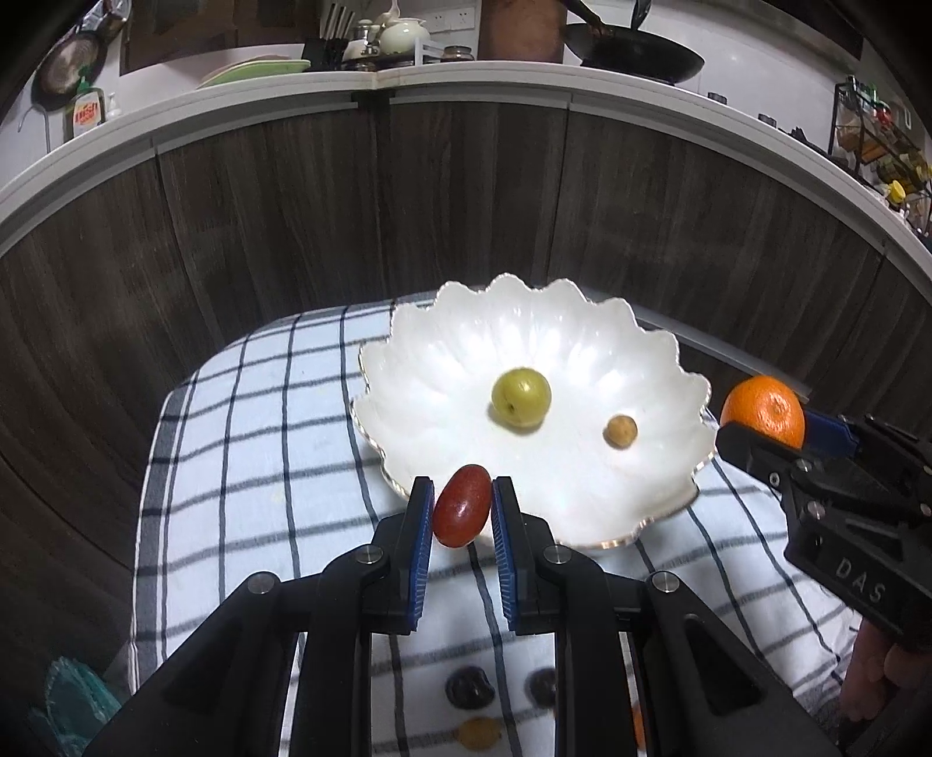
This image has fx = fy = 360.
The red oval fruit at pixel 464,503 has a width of 1.7 centimeters.
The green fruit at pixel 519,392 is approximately 4.7 centimeters in width.
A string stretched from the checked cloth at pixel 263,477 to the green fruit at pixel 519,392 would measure 21.7 centimeters.
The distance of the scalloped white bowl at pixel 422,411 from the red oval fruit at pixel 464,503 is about 19.7 centimeters.
